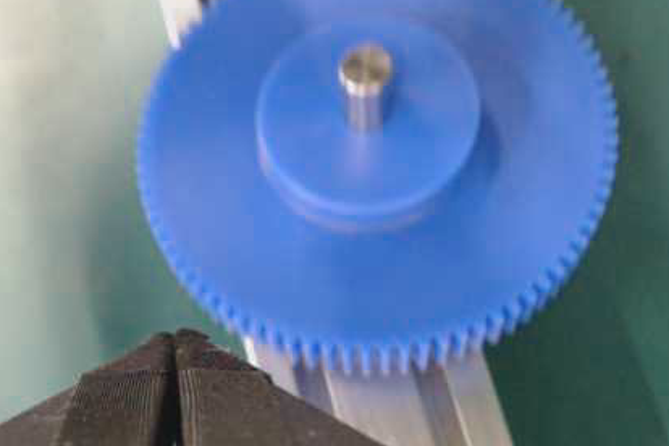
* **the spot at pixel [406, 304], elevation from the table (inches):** 2.0
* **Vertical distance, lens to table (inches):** 11.3
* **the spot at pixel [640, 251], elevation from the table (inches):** 0.0
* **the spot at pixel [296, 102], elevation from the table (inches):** 2.5
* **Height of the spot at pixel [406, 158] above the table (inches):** 2.4
